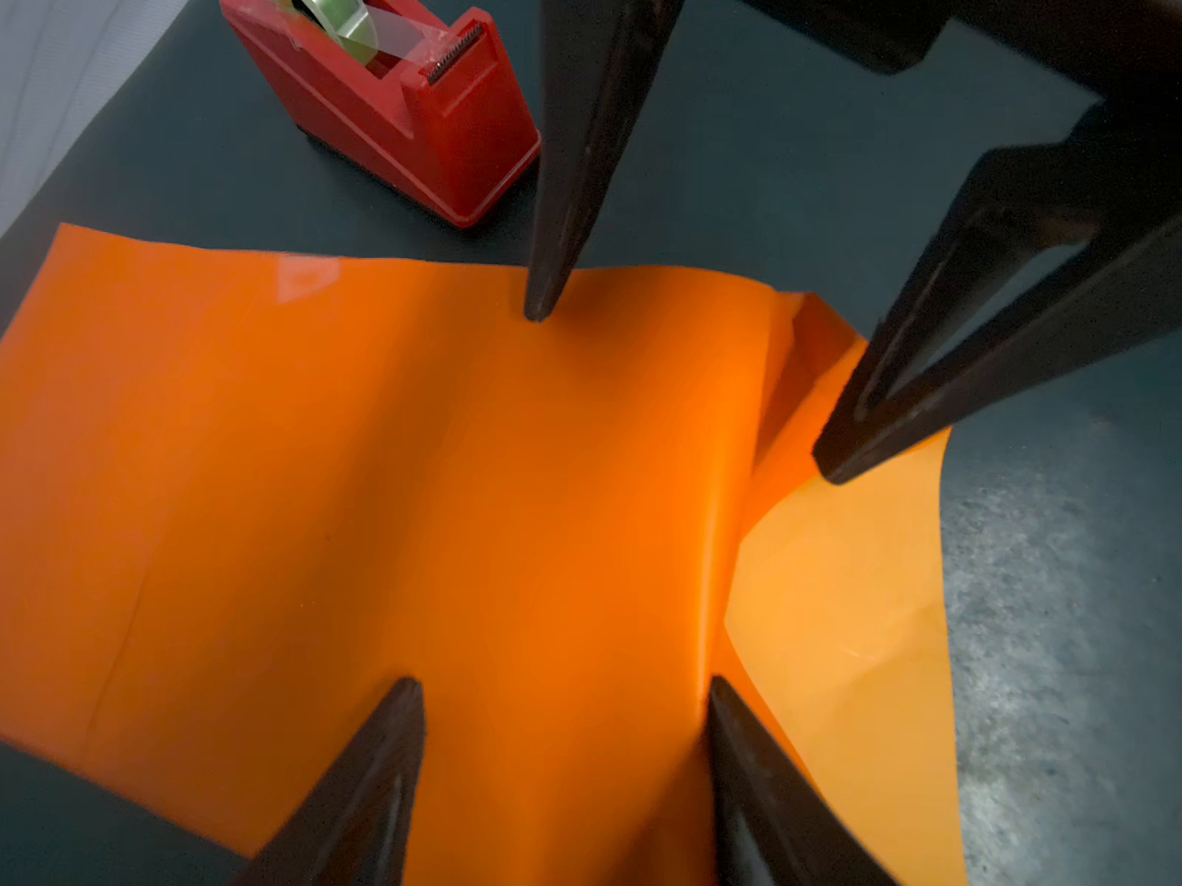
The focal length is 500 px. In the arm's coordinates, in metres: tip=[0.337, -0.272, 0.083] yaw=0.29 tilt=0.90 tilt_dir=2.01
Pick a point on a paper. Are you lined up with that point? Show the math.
Paper: at (284, 481)
Going straight down, the gripper lands at: (561, 712)
Gap right in the picture ≈ -0.072 m
Gap up in the picture ≈ 0.048 m
Picture right, in the arm's axes = (cos(yaw), sin(yaw)) = (cos(0.29), sin(0.29)) = (0.958, 0.286)
Picture up, in the arm's axes = (-sin(yaw), cos(yaw)) = (-0.286, 0.958)
Move = gap right × picture right + gap up × picture up = -0.072 × (0.958, 0.286) + 0.048 × (-0.286, 0.958) = (-0.083, 0.025) m
Target = tip + move = (0.337, -0.272) + (-0.083, 0.025) = (0.254, -0.247) m
Length of the move = √((-0.083)² + 0.025²) = 0.087 m
Lined up (within 0.02 m)? 0.087 ≥ 0.02, so no
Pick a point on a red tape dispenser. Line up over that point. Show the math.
Red tape dispenser: at (402, 90)
Going straight down, the gripper lands at: (561, 712)
Gap right in the picture ≈ -0.063 m
Gap up in the picture ≈ 0.197 m
Picture right, in the arm's axes = (cos(yaw), sin(yaw)) = (cos(0.29), sin(0.29)) = (0.958, 0.286)
Picture up, in the arm's axes = (-sin(yaw), cos(yaw)) = (-0.286, 0.958)
Move = gap right × picture right + gap up × picture up = -0.063 × (0.958, 0.286) + 0.197 × (-0.286, 0.958) = (-0.117, 0.171) m
Target = tip + move = (0.337, -0.272) + (-0.117, 0.171) = (0.220, -0.101) m
Length of the move = √((-0.117)² + 0.171²) = 0.207 m
Already lined up (within 0.02 m)? 0.207 ≥ 0.02, so no
